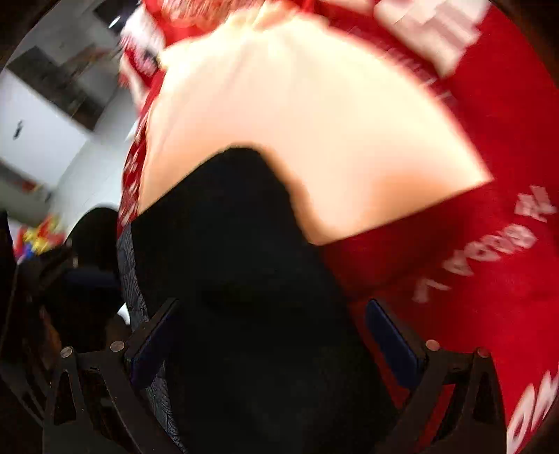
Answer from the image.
<question>i need the depth for point (228, 253)
(A) 0.25 m
(B) 0.15 m
(C) 0.08 m
(D) 0.05 m</question>
<answer>B</answer>
<question>Which is further off, point (425, 294) or point (152, 307)?
(A) point (152, 307)
(B) point (425, 294)</question>
<answer>A</answer>
<question>How far into the scene is point (427, 105), counting from the camera?
(A) 1.51 m
(B) 0.70 m
(C) 0.32 m
(D) 0.15 m</question>
<answer>D</answer>
<question>Point (404, 265) — depth?
(A) 0.27 m
(B) 0.14 m
(C) 0.07 m
(D) 0.03 m</question>
<answer>B</answer>
<question>I'd like the distance from the camera to point (212, 317).
(A) 0.07 m
(B) 0.14 m</question>
<answer>B</answer>
<question>How much distance separates the camera from point (287, 272)?
(A) 0.13 m
(B) 0.20 m</question>
<answer>A</answer>
